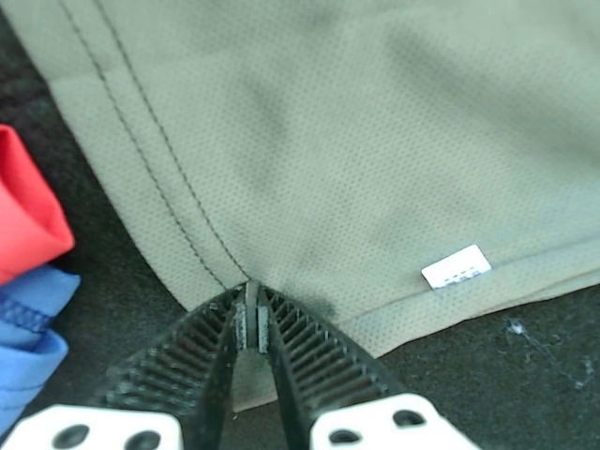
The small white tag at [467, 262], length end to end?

approx. 2.1 centimetres

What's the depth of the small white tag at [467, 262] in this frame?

approx. 14.1 centimetres

